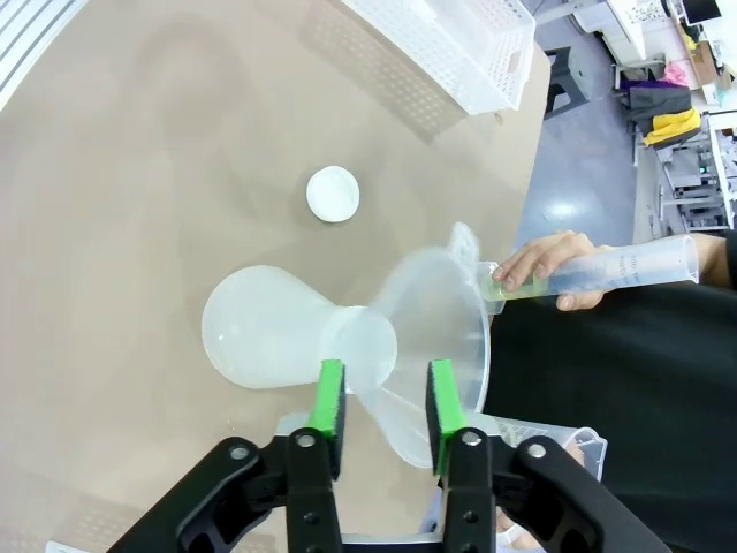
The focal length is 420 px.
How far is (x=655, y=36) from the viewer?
2.322 m

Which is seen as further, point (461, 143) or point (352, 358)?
point (461, 143)

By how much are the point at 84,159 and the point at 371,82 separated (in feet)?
1.012

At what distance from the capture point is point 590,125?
8.313ft

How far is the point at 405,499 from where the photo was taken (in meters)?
0.460

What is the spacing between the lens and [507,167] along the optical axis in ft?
1.873

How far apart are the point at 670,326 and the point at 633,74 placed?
11.463ft

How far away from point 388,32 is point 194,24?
0.749 feet

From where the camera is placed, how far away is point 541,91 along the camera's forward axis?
64.5 cm

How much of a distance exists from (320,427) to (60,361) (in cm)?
26.6

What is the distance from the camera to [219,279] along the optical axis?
0.338 meters

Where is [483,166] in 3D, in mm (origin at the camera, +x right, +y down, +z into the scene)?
(153, -161, 538)

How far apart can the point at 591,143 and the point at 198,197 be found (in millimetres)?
2914

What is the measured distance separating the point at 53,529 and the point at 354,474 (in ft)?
1.018

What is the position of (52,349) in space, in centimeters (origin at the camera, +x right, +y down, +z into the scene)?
(-24.5, 4.9, 25.3)

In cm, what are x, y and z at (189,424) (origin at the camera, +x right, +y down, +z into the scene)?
(-15.3, 11.8, 31.9)

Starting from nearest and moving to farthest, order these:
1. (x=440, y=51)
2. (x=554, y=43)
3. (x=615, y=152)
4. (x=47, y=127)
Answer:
(x=47, y=127), (x=440, y=51), (x=554, y=43), (x=615, y=152)

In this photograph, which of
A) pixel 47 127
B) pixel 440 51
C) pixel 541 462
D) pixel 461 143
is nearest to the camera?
pixel 541 462

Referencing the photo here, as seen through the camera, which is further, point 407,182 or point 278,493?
point 407,182

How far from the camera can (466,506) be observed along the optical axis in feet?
0.278

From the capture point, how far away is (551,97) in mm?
1947

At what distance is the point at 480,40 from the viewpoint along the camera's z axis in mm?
551
